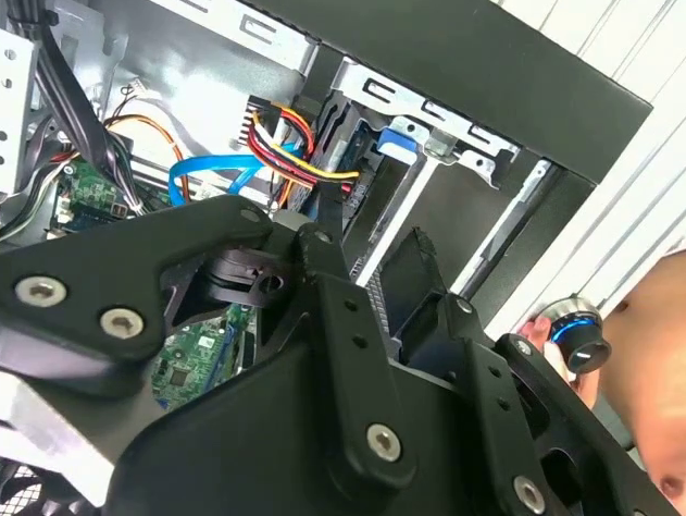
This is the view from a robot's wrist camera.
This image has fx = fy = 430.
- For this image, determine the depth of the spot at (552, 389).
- 103 millimetres
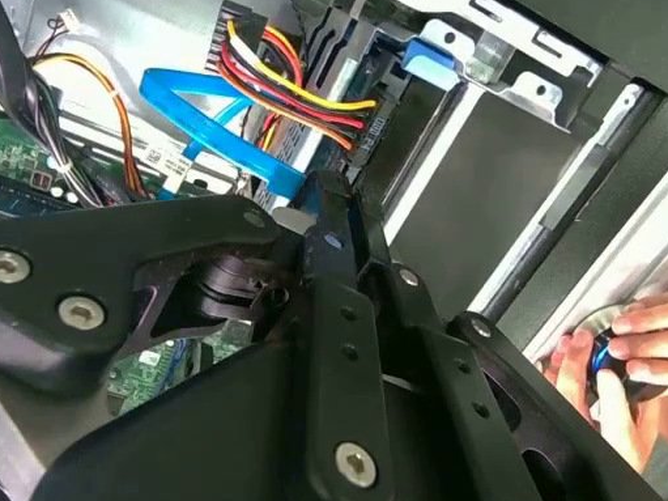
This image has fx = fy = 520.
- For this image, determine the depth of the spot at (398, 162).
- 176 millimetres
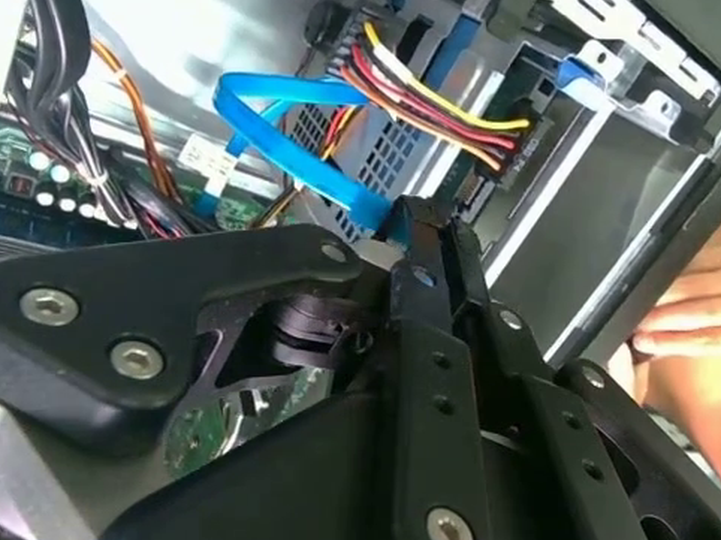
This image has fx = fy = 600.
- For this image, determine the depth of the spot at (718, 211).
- 204 millimetres
